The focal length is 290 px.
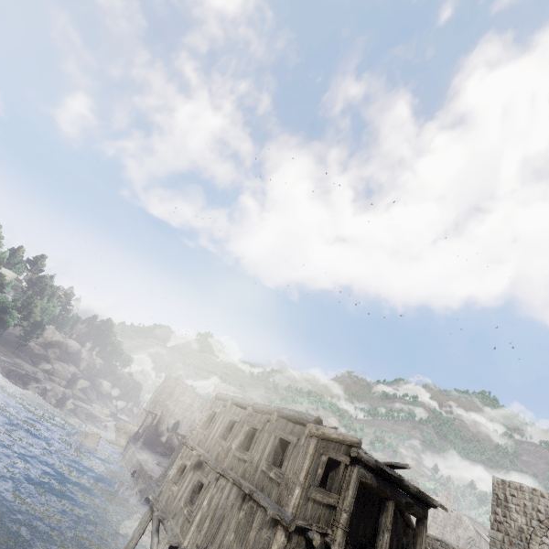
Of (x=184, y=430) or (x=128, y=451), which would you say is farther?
(x=184, y=430)

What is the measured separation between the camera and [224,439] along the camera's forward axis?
14.0 meters

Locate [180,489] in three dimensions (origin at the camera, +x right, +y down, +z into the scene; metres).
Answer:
(-4.43, 10.20, 13.55)

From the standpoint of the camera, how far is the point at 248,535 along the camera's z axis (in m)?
9.20

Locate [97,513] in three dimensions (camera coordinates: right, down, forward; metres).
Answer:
(-13.47, 18.26, 21.73)

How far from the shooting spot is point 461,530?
3633cm

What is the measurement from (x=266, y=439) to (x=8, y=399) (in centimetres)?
4789

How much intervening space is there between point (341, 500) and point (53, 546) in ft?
57.5

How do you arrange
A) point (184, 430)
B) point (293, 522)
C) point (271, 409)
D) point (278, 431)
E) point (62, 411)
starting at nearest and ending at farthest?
point (293, 522), point (278, 431), point (271, 409), point (62, 411), point (184, 430)

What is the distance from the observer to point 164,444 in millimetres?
50957

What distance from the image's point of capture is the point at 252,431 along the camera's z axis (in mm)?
12791

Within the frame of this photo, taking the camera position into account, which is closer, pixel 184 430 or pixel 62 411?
pixel 62 411

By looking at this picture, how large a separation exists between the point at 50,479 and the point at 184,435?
11.3 metres

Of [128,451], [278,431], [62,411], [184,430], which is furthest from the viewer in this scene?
[184,430]

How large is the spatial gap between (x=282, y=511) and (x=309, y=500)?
1.03 meters

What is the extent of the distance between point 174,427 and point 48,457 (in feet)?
181

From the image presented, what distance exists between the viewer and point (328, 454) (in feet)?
32.8

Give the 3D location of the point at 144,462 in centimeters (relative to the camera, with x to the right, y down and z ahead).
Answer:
(-1563, 2263, 3438)

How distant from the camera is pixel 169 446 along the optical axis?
167 ft

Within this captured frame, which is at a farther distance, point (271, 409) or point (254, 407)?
point (254, 407)

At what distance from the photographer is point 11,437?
28.3 metres

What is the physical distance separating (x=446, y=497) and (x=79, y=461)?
45715mm

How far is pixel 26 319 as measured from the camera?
70.9 metres
